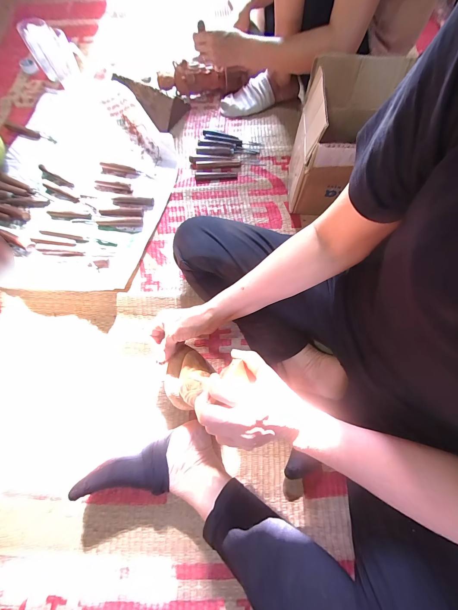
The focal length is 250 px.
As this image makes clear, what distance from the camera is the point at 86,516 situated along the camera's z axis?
16.26 inches

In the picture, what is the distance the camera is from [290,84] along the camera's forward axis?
72.7cm

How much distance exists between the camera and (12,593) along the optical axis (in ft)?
1.23

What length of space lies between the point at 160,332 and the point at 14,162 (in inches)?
25.46

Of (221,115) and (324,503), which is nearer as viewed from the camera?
(324,503)

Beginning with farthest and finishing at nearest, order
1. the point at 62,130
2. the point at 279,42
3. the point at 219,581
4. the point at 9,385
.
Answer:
the point at 62,130 > the point at 279,42 > the point at 9,385 > the point at 219,581

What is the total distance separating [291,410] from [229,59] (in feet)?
2.60

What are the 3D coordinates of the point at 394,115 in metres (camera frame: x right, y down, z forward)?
(0.125, -0.143, 0.192)

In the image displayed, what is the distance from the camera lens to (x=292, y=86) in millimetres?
732

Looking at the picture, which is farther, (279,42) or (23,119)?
(23,119)

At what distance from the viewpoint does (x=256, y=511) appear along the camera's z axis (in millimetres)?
355

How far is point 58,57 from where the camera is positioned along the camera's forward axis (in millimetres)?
677

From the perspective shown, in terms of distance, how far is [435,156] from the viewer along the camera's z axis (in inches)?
6.80

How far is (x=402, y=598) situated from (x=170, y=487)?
0.30 meters

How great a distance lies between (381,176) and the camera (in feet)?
0.70

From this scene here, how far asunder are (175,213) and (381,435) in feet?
1.92

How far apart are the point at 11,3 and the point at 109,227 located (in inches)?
39.30

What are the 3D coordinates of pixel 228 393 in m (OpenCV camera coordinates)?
(-0.001, 0.099, 0.285)

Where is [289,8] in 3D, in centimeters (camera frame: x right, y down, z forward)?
(16.2, -79.4, 68.2)

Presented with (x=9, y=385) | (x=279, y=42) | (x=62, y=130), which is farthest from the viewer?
(x=62, y=130)

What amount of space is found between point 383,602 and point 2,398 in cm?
64.7

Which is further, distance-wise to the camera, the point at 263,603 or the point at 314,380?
the point at 314,380

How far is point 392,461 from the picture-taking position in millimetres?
271
